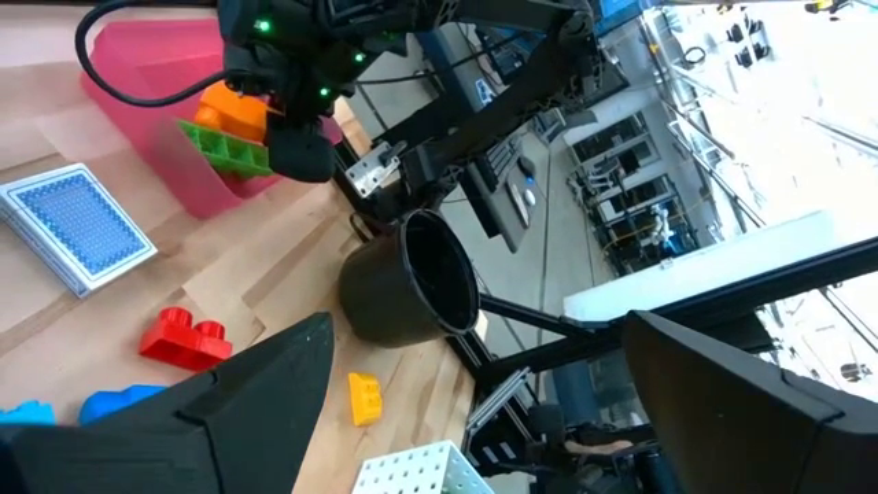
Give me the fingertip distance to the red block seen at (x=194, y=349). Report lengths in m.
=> About 0.34 m
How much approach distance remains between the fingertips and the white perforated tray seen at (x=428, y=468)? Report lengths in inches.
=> About 10 in
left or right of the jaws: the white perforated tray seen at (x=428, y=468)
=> Left
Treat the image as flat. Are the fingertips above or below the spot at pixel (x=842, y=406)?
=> Above
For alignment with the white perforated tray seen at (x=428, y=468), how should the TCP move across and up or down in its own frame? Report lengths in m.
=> Left by 0.03 m, down by 0.30 m
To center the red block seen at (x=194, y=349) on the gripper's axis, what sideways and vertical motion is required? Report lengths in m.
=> Left by 0.22 m, down by 0.15 m
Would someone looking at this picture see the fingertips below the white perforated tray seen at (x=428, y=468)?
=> No
